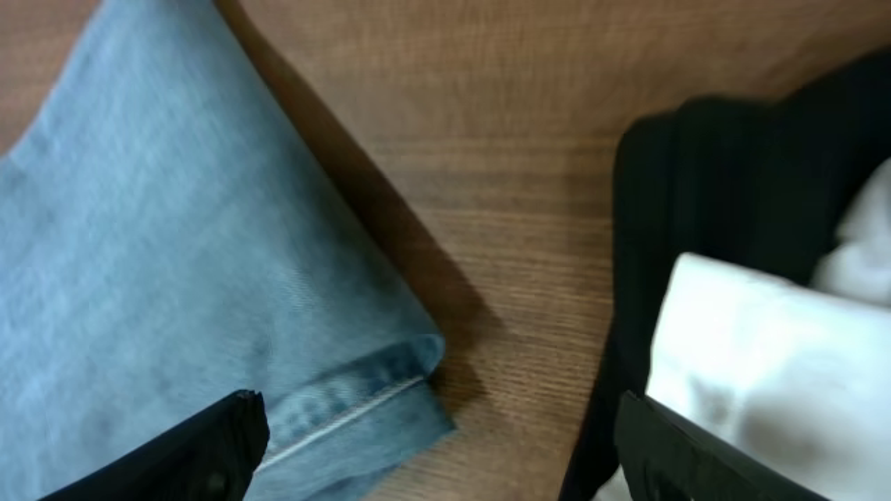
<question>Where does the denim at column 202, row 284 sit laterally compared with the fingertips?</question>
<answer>Left by 8.8 cm.</answer>
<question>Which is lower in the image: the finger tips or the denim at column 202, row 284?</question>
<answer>The finger tips.</answer>
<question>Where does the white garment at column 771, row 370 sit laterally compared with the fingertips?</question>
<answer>Right by 7.2 cm.</answer>
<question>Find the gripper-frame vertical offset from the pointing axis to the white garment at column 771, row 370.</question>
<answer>Up by 0.6 cm.</answer>
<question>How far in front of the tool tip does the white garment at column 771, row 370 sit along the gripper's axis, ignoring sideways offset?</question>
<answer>0.6 cm.</answer>
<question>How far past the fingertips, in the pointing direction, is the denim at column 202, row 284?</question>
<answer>7.3 cm.</answer>
